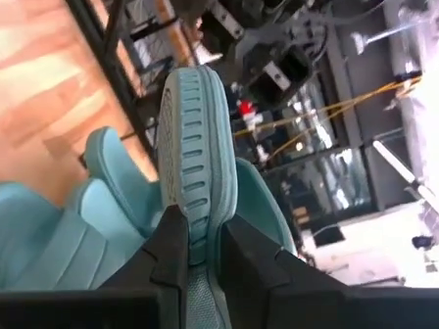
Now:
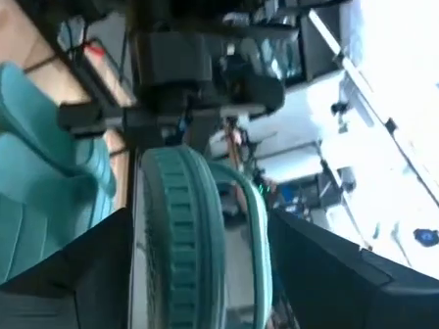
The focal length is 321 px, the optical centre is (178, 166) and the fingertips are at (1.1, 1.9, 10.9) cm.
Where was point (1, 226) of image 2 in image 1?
[86, 249]
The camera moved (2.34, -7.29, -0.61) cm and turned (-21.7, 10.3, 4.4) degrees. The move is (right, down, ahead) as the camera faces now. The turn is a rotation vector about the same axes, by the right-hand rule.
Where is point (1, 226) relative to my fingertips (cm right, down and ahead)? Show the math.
Same point in image 1: (86, 249)
Lens distortion: small
With the camera's turn undone = (86, 249) rotated by (21.7, -10.3, -4.4) degrees = (25, 136)
Disparity in y = 136 − 226 = -90 px
Pixels from centre = 136 − 166 = -30 px
Depth = (focal length × move down − pixels from centre × move ahead) / disparity = (321 × (-7.29) − (-30) × (-0.61)) / (-90) = (-2340.09 − 18.3) / (-90) = -2358.39 / (-90) = 26.2 cm
Right of the camera ≈ -14.6 cm
Down from the camera ≈ 5.0 cm
Offset = (right, down, depth) − fingertips = (-14.6, 5.0, 26.2) − (1.1, 1.9, 10.9) = (-15.7, 3.1, 15.3) cm
Would closing now pinch that exact spot? no
